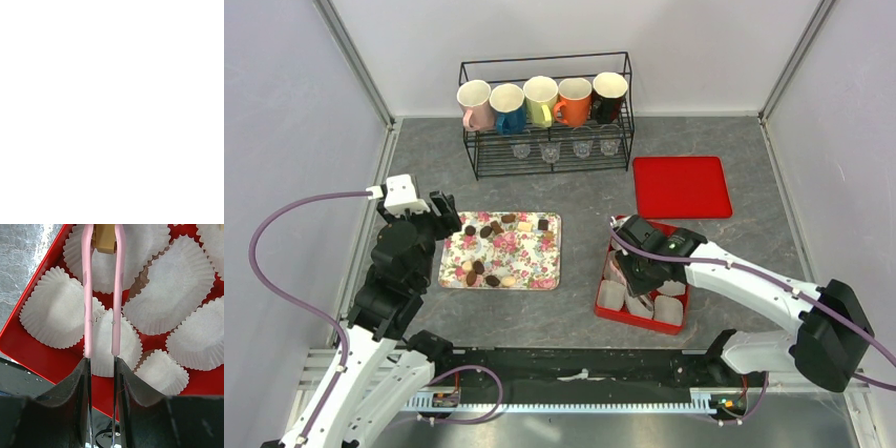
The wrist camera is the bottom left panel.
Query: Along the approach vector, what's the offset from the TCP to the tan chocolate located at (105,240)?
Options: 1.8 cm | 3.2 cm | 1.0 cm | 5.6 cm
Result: 5.6 cm
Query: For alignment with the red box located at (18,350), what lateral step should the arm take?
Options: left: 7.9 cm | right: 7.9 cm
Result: left: 7.9 cm
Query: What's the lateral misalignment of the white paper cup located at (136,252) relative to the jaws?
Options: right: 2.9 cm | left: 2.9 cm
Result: right: 2.9 cm
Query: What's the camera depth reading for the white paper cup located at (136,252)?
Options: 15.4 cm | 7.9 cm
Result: 15.4 cm
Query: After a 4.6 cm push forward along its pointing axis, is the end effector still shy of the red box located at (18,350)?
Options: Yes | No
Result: No
